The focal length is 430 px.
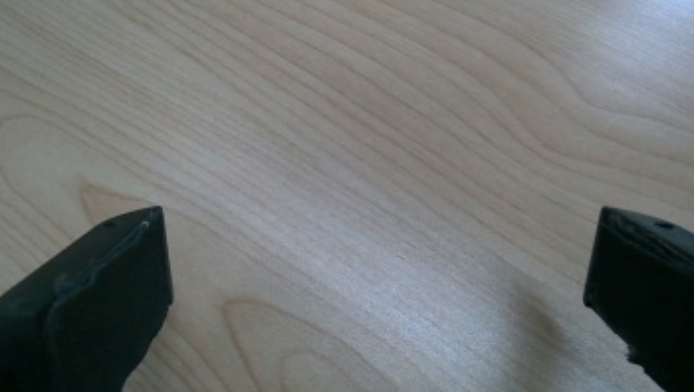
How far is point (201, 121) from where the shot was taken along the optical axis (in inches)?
5.36

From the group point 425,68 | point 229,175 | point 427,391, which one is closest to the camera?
point 427,391

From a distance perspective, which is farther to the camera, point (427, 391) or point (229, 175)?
point (229, 175)

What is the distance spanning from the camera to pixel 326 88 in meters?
0.144

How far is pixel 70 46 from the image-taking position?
0.497 ft

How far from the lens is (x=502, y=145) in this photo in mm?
134

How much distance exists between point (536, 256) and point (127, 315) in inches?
3.89

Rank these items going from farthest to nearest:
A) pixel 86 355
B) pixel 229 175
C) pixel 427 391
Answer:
pixel 229 175, pixel 427 391, pixel 86 355

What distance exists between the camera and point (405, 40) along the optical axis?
0.155 m

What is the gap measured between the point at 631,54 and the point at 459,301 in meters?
0.114

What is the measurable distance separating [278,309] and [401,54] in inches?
3.81

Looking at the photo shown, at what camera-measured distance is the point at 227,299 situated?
109 millimetres

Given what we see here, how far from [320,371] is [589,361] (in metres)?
0.065

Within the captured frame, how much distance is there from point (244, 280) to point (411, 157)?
60 millimetres

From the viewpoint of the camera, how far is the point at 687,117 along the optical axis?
140mm

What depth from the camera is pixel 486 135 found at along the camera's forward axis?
0.135m

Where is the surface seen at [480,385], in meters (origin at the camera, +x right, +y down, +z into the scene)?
(0.031, 0.044, 0.101)

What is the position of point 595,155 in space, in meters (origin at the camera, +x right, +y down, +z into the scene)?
(0.076, -0.012, 0.133)

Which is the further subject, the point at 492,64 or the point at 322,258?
the point at 492,64

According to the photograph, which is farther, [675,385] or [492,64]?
[492,64]

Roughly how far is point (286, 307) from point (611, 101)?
0.404 ft

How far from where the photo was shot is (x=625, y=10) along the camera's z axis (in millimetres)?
164

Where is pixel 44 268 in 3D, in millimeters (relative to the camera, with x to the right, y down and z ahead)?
(-46, 11, 64)
